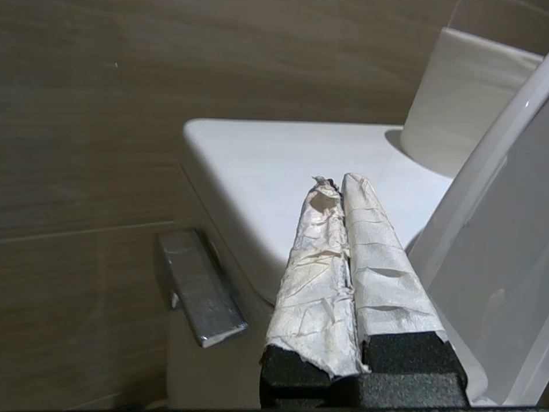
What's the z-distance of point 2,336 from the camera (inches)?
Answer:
18.3
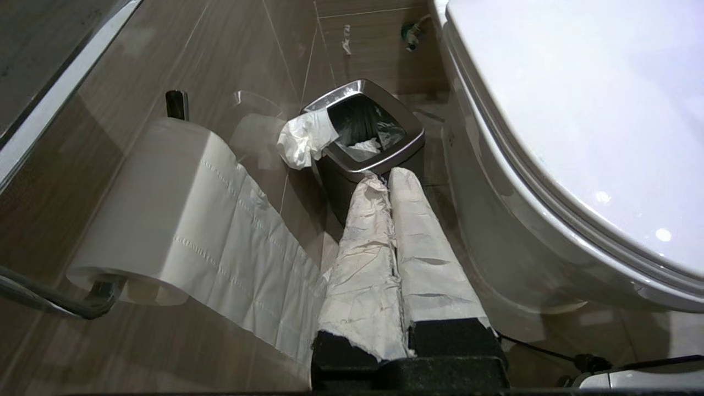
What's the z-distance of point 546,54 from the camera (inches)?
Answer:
17.7
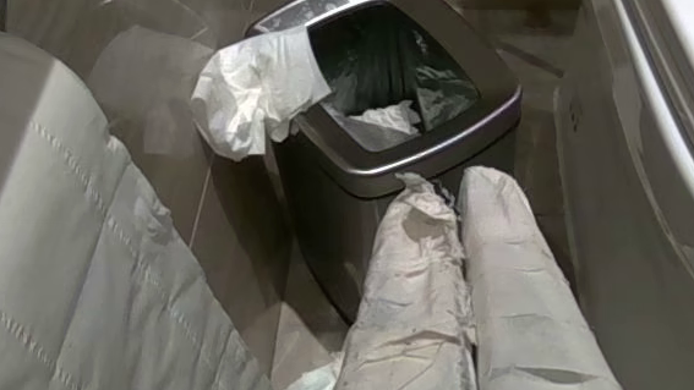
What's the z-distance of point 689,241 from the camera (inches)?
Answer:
16.7
